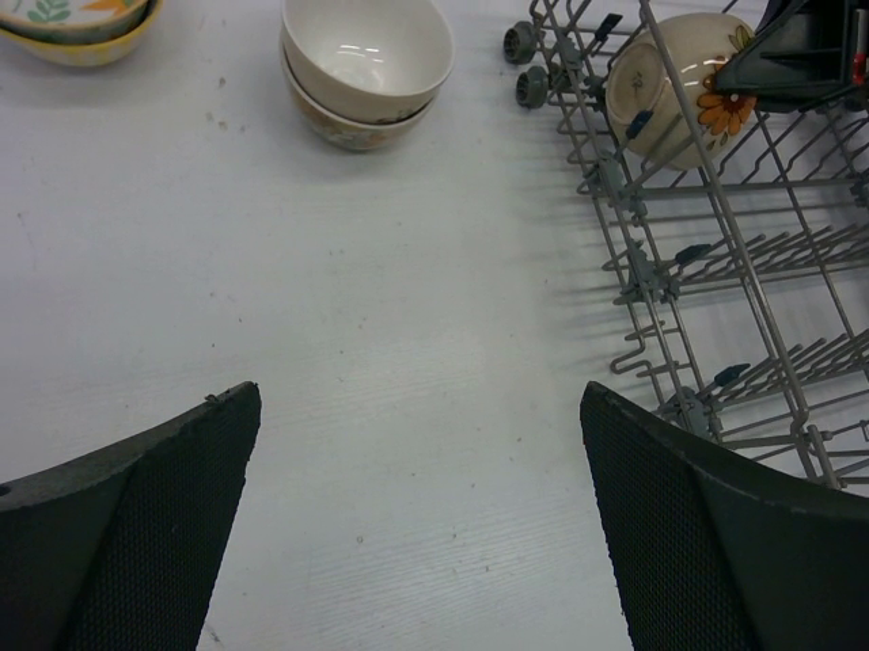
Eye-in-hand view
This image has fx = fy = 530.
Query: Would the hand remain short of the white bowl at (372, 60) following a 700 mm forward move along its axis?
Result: no
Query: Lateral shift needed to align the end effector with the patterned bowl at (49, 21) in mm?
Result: left 249 mm
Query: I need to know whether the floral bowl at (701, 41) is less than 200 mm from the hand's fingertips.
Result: no
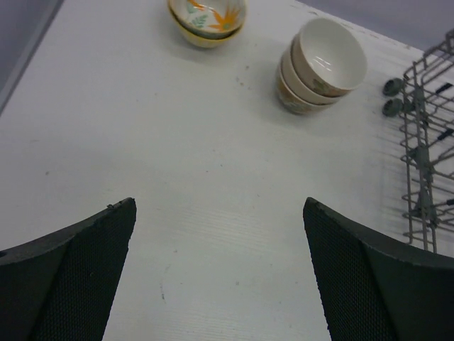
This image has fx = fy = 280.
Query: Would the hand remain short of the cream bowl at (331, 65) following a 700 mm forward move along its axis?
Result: no
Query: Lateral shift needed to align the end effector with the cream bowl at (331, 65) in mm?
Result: right 171 mm
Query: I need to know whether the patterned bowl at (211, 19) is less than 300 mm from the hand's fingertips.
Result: no
